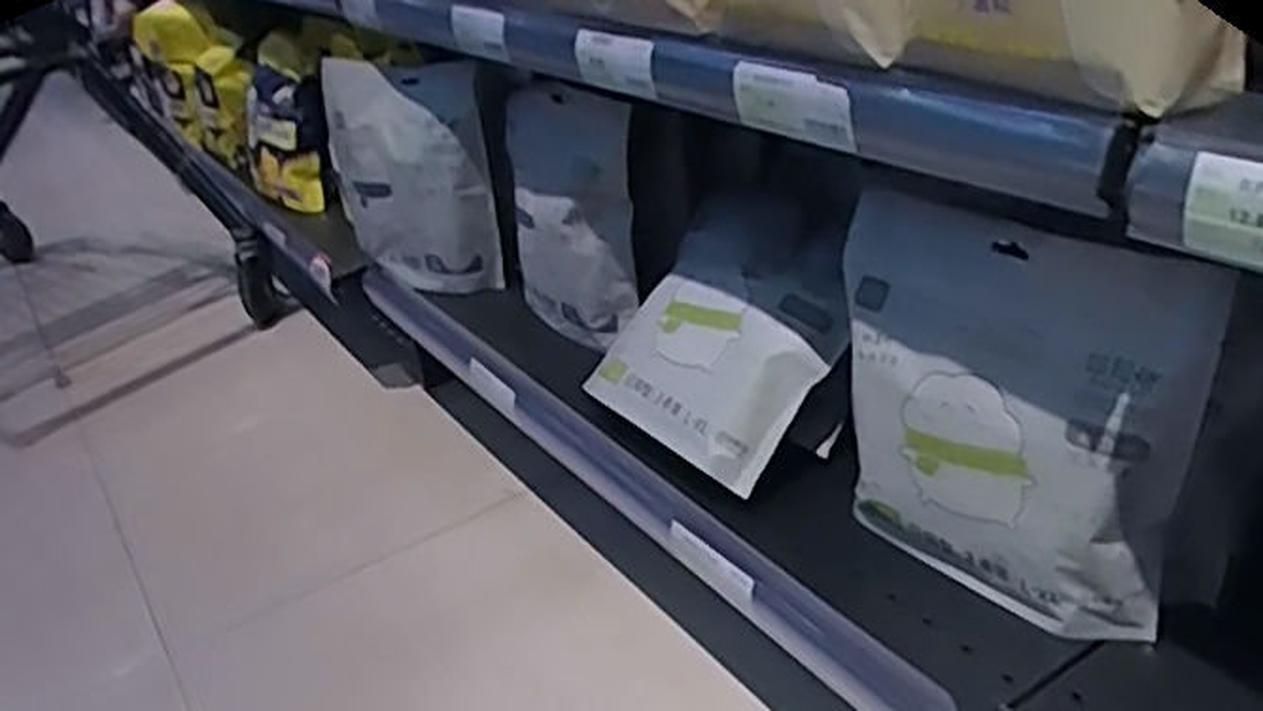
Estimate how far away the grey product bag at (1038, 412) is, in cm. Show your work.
Edges: (1110, 245), (1023, 620)
Real size ≈ 22.1 cm
Size in the image = √((1110 - 1023)² + (620 - 245)²) = 385 px
Focal length ≈ 1060 px
Depth = focal length · real size / size in the image = 1060 · 22.1 / 385 = 60.8 cm
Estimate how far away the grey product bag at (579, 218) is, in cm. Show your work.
Edges: (566, 86), (577, 344)
Real size ≈ 23.3 cm
Size in the image = √((577 - 566)² + (344 - 86)²) = 258 px
Depth = focal length · real size / size in the image = 1060 · 23.3 / 258 = 95.7 cm
